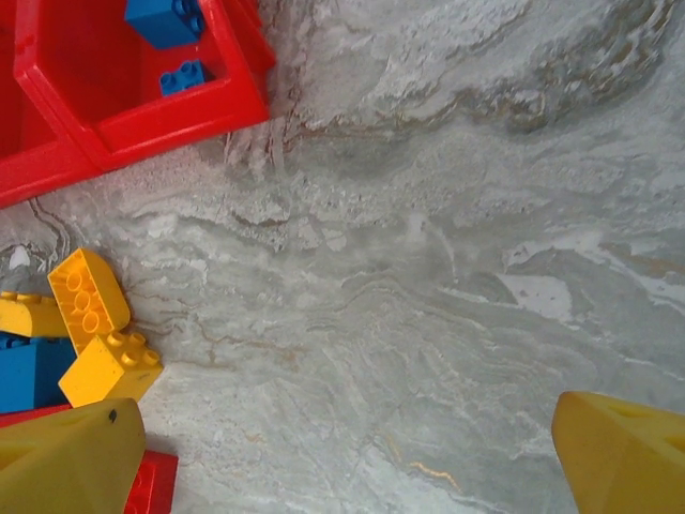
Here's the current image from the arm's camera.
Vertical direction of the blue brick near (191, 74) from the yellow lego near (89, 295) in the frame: up
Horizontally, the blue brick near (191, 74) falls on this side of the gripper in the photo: left
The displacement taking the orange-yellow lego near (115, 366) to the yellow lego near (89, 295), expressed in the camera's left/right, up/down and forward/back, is 0.033 m left, 0.037 m up and 0.030 m forward.
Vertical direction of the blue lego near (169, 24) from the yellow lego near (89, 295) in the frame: up
